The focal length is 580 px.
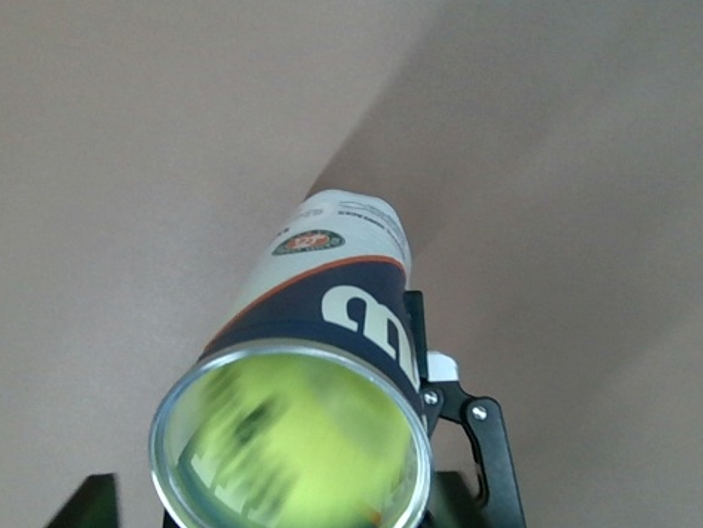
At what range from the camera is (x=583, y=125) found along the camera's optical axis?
31.7 cm

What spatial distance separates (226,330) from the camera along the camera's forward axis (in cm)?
15.9

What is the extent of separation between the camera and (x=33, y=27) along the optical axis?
309mm

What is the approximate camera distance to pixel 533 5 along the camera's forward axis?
0.30m

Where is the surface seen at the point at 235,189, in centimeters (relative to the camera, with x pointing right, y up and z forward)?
(-6.9, 4.4, 33.6)

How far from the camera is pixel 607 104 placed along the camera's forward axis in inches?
12.33

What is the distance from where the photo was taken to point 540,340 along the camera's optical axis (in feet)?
1.19

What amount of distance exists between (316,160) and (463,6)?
0.11 m

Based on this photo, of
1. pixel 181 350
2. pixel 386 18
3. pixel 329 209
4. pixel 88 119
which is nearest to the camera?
pixel 329 209

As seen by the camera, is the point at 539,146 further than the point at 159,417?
Yes

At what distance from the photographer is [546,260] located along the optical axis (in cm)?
34.5

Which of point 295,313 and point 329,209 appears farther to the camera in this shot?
point 329,209

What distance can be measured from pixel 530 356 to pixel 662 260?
0.09 metres

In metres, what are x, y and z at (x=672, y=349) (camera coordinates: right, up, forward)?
(0.196, -0.053, 0.362)

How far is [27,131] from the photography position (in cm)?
32.7

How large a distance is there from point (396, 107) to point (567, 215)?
115mm

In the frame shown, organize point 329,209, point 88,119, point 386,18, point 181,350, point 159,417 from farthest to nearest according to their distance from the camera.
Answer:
point 181,350, point 88,119, point 386,18, point 329,209, point 159,417

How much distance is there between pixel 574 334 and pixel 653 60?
0.523 feet

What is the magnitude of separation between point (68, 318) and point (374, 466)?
0.928 feet

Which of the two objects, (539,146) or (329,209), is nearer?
(329,209)

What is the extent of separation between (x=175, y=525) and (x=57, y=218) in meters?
0.22

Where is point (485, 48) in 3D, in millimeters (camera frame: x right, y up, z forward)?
(70, 113, 306)

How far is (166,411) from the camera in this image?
0.14m
